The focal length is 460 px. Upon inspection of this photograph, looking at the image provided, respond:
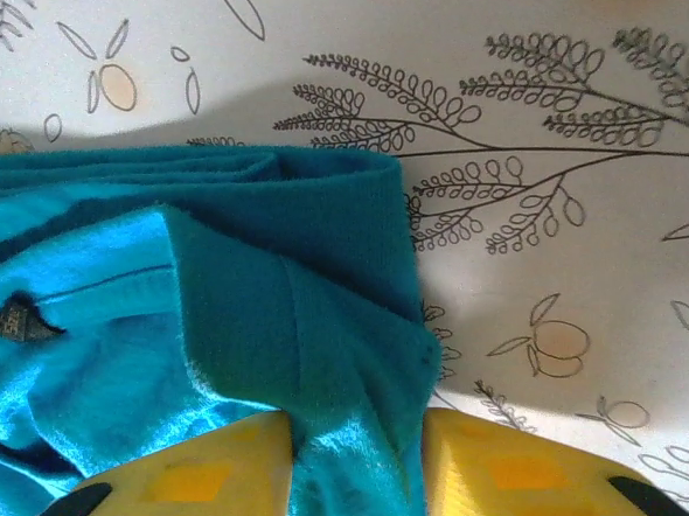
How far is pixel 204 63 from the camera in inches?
3.23

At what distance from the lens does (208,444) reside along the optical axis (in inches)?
2.96

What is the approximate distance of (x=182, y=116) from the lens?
0.090 m

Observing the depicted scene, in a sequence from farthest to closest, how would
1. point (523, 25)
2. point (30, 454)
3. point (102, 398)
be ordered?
point (30, 454) → point (102, 398) → point (523, 25)

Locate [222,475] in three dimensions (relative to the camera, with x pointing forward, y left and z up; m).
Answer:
(0.069, 0.018, -0.033)

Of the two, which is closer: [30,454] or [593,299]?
[593,299]

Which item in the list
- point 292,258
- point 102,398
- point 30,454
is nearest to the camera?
point 292,258

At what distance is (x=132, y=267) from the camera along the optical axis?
9.9 centimetres

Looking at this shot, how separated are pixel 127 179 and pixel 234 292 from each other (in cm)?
3.5

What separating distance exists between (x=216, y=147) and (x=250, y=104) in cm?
1.2

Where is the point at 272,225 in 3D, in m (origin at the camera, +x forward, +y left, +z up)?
(0.079, 0.012, 0.006)

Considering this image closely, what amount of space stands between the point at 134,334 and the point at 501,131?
0.311ft

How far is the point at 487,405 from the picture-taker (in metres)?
0.097

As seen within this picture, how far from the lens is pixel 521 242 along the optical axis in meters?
0.076

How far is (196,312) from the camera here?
0.074m

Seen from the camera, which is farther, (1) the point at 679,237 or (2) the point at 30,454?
(2) the point at 30,454

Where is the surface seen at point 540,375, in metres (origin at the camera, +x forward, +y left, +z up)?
(0.087, -0.038, -0.023)

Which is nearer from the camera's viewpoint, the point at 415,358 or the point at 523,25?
the point at 523,25

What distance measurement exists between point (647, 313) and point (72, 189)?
4.33 inches

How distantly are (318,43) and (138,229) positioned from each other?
1.87 inches

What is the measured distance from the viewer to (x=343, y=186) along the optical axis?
0.249 ft

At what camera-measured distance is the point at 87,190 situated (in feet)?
0.304

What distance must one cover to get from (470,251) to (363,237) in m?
0.019
